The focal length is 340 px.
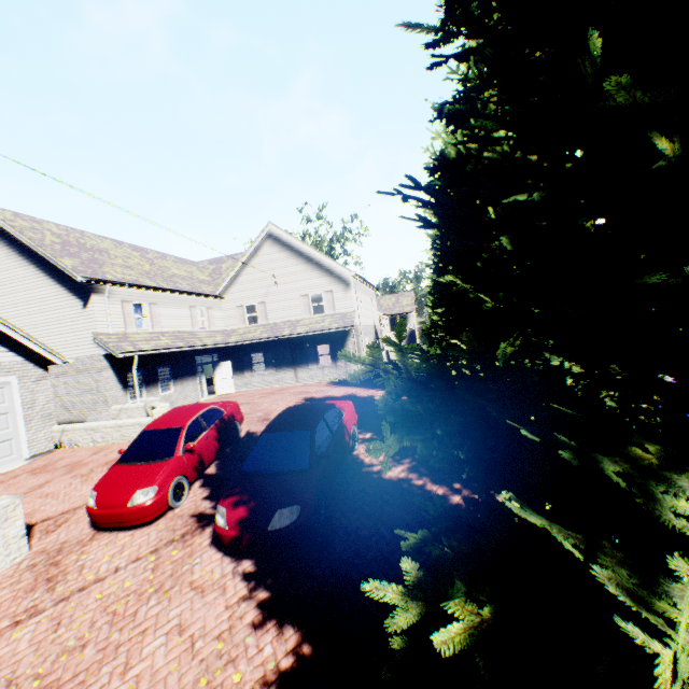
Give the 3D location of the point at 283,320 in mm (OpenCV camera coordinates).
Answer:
(-4287, -1707, 24281)

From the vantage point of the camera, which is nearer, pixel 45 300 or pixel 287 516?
pixel 287 516

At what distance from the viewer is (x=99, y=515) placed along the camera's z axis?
751 cm

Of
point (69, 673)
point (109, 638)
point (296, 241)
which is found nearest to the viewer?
point (69, 673)

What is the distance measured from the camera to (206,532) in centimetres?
717

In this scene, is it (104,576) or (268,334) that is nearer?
(104,576)

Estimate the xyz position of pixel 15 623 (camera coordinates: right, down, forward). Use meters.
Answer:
(-5.43, 4.61, 5.68)

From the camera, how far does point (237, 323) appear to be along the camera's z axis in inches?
990

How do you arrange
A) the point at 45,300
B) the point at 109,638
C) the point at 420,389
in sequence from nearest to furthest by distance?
1. the point at 420,389
2. the point at 109,638
3. the point at 45,300

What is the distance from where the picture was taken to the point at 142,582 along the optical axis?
6102 mm

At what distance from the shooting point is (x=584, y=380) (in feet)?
8.85

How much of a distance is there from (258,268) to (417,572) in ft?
79.8

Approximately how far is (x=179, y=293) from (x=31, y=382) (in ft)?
30.5

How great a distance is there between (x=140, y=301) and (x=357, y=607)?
18.3 metres

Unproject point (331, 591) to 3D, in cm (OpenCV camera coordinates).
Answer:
(-21, 379, 528)

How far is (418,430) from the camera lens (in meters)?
2.40

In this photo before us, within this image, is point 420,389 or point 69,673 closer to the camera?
point 420,389

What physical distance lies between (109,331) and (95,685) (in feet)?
49.3

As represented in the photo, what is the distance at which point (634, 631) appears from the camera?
879 millimetres

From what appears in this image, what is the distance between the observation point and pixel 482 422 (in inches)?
109

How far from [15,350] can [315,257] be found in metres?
16.1

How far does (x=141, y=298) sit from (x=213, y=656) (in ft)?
58.2

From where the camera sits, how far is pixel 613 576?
4.18 feet
